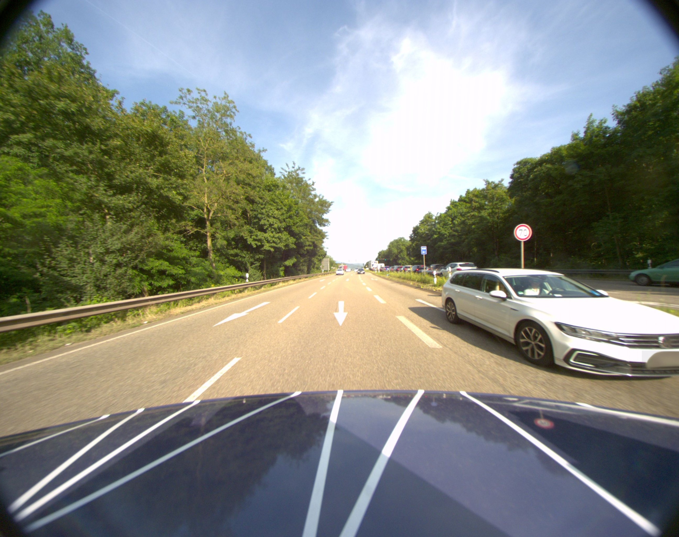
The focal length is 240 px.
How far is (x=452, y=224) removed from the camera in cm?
4941

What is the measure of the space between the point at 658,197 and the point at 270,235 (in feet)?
94.6

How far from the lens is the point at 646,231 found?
1606 cm

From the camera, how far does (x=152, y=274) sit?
65.6 feet

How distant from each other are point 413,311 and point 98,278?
1159 cm

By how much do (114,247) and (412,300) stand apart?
41.0 ft

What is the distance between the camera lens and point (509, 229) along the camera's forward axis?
35917 mm

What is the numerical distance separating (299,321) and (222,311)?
409 cm

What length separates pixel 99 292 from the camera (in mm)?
8779

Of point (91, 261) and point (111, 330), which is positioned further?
point (91, 261)

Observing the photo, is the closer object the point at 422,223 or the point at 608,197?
the point at 608,197

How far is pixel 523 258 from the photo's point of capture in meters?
34.7

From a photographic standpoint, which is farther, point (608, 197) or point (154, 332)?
point (608, 197)

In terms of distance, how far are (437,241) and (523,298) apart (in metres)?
55.0

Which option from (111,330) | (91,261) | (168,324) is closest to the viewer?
(111,330)

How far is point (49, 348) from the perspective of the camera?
5350 mm

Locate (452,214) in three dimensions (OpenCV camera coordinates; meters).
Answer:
(23.90, -12.11, 50.92)

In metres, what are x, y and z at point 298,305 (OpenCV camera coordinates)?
(-2.00, 1.61, 11.29)

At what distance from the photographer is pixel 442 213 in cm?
5687

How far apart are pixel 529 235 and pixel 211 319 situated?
459 inches

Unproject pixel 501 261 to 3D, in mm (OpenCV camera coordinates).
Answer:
(23181, -1353, 34397)

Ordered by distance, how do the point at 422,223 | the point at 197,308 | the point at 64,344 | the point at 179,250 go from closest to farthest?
the point at 64,344 → the point at 197,308 → the point at 179,250 → the point at 422,223

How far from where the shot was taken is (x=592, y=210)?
20462 mm
